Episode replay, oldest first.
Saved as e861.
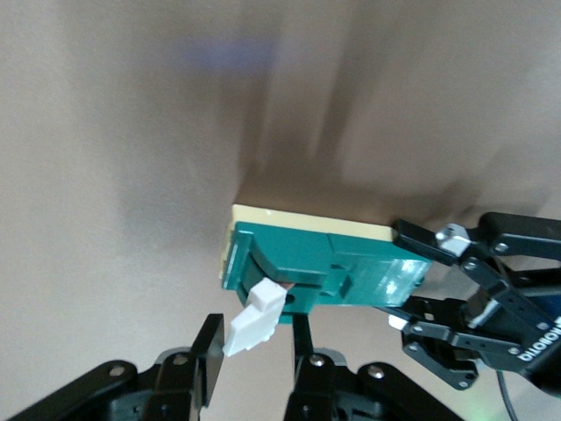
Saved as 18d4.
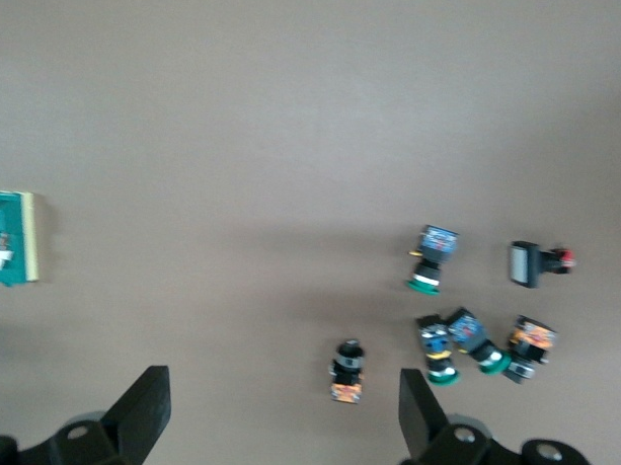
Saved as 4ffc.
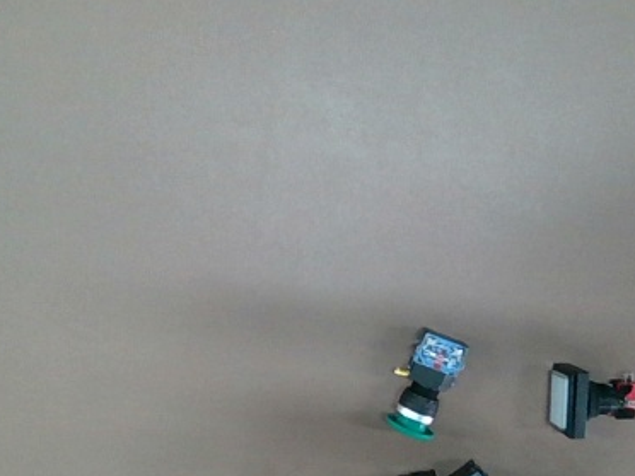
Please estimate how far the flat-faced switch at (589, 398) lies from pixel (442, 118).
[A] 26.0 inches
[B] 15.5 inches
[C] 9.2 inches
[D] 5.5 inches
C
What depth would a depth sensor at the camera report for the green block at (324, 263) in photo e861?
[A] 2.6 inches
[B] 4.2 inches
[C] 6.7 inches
C
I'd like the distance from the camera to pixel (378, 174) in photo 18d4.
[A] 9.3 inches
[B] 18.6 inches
B
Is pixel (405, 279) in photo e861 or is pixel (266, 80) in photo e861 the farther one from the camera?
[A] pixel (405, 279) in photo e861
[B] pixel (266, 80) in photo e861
A
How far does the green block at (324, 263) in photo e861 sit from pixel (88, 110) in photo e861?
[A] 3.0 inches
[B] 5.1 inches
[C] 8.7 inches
B
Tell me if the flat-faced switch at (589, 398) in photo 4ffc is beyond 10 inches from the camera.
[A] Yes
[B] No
A
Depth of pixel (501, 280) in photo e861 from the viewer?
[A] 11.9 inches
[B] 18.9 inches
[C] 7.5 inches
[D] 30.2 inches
C
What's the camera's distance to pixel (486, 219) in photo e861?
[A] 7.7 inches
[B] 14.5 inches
A
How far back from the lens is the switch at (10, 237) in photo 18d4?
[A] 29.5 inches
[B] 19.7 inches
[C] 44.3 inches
B
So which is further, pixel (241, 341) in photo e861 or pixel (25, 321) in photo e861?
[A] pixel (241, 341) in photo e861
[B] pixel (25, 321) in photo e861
B
